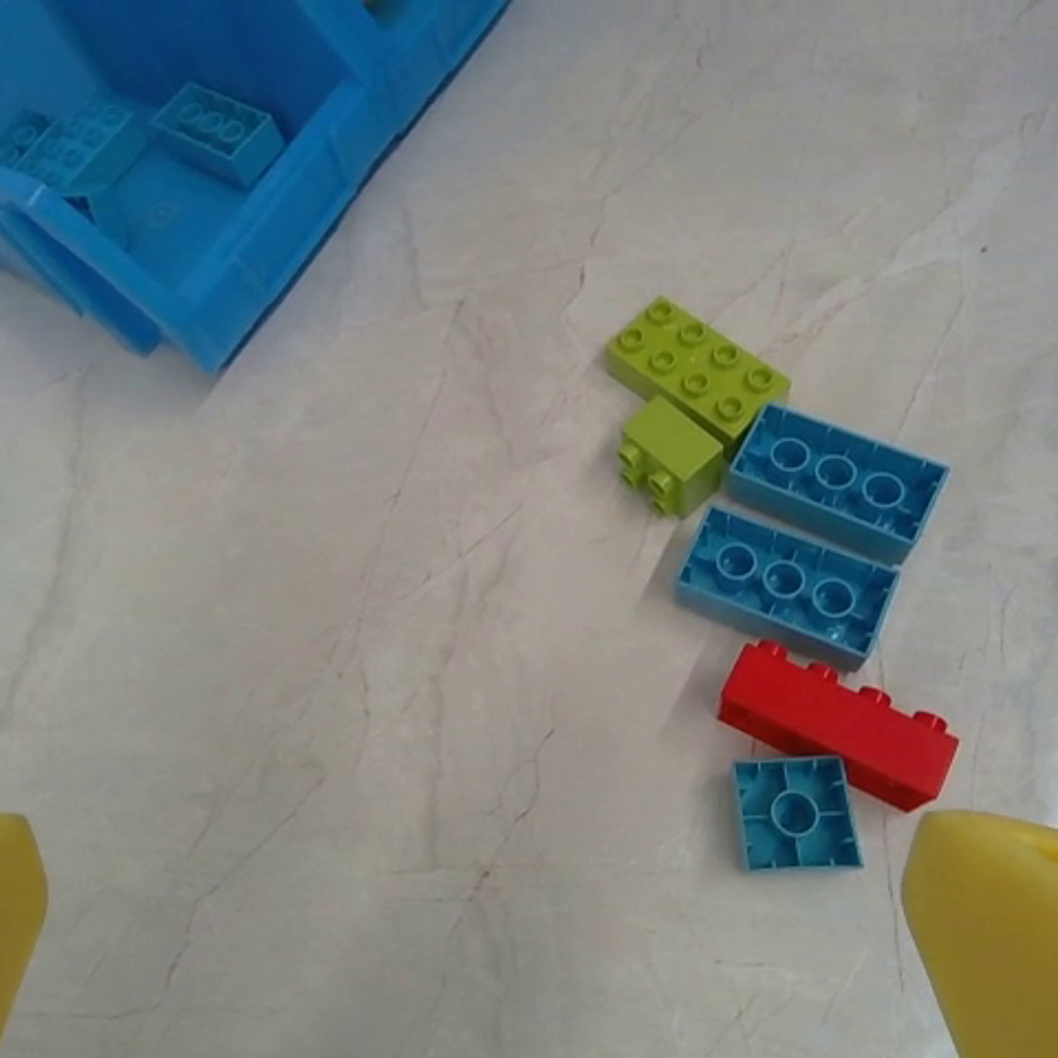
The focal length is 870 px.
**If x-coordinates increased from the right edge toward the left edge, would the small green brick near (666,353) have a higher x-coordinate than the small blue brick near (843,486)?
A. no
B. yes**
B. yes

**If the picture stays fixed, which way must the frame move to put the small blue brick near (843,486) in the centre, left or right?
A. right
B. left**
A. right

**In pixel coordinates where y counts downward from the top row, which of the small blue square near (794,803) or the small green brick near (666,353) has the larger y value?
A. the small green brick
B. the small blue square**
B. the small blue square

